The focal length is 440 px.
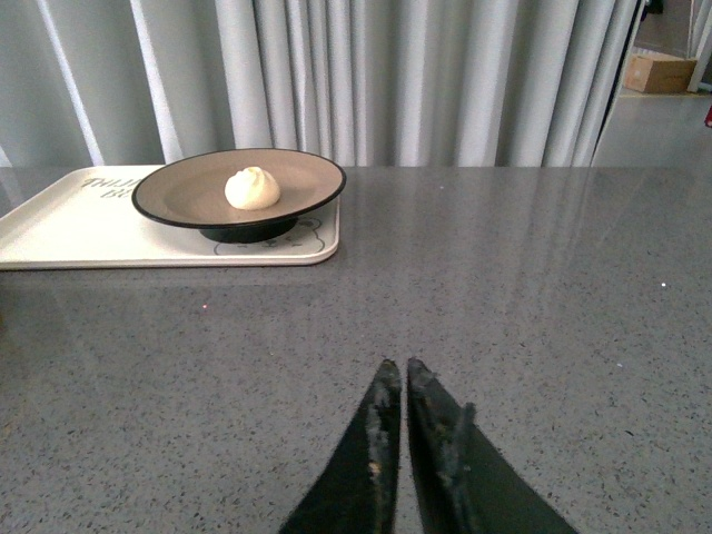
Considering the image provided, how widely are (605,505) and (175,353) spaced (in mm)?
288

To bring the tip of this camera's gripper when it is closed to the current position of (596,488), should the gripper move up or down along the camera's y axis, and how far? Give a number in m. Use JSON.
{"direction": "down", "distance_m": 0.094}

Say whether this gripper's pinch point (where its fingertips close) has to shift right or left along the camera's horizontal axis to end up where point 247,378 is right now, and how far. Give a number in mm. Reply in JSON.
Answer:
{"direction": "left", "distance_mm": 82}

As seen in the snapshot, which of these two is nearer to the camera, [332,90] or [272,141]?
[332,90]

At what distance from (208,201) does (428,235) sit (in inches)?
9.91

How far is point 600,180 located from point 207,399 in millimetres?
625

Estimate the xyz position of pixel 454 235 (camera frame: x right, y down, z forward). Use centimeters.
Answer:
(10.9, -4.1, 49.4)

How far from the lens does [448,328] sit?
354 millimetres

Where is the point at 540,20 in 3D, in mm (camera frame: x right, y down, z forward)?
(248, -341, 593)

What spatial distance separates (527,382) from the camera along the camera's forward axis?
304 mm

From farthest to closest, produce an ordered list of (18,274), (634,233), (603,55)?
(603,55) > (634,233) > (18,274)

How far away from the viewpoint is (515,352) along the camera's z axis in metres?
0.33

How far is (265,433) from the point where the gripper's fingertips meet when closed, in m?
0.19

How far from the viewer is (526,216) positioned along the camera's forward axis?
1.771 ft

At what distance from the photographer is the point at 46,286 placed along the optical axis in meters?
0.40

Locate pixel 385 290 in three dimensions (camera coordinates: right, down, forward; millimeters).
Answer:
(26, 17, 398)

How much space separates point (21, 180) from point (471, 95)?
0.68 meters

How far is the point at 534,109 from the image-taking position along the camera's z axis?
65.0 cm

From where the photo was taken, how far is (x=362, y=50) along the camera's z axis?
0.60 meters

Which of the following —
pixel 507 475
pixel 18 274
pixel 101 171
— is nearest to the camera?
pixel 507 475

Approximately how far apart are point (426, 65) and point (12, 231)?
1.829 ft

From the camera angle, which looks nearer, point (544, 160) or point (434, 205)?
point (434, 205)

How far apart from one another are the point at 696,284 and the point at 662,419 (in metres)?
0.20

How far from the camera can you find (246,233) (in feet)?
1.51

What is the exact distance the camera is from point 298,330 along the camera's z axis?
34.9cm

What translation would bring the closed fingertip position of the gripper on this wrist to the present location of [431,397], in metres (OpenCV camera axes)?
(0.006, 0.001, -0.017)

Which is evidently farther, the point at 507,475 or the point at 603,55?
the point at 603,55
